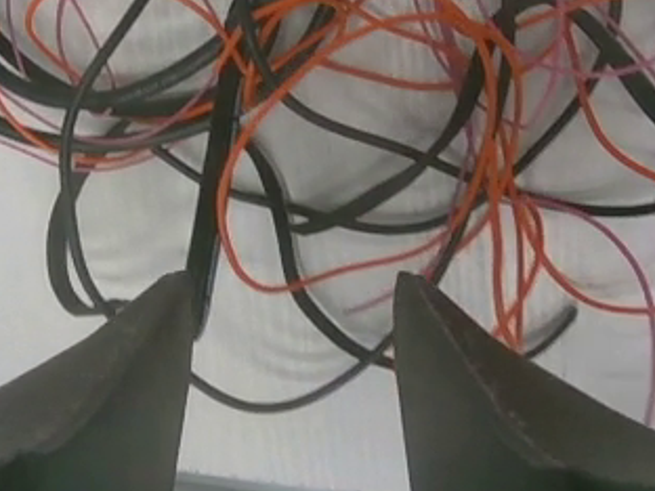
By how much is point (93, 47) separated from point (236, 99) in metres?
0.069

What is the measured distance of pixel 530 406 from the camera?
0.087 m

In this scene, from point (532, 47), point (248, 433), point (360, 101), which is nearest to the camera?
point (532, 47)

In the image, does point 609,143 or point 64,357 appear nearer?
point 64,357

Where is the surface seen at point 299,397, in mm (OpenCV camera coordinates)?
(-10, 51, 278)

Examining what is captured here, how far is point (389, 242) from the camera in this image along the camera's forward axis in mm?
250

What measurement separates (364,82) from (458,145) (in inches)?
1.28

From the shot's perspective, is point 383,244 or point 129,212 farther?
point 129,212

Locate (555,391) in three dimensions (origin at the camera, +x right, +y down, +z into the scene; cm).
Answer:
(2.5, 1.6, 9.2)

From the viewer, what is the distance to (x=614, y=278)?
9.17 inches

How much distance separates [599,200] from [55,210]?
174mm

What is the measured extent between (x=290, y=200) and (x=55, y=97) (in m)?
0.077

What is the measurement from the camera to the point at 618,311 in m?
0.236

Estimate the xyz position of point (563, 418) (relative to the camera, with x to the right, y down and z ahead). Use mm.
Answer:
(23, 17, 83)

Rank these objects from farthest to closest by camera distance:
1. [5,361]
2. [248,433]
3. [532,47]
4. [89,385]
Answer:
[5,361] → [248,433] → [532,47] → [89,385]

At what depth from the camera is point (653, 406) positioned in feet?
0.797

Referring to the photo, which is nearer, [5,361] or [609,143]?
[609,143]

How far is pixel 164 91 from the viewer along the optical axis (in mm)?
251

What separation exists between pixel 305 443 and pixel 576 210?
0.123 metres

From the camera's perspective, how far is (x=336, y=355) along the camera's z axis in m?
0.270

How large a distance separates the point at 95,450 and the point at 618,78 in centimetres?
17.8

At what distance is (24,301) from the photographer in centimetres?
30.1

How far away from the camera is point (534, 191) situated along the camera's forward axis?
0.757 ft
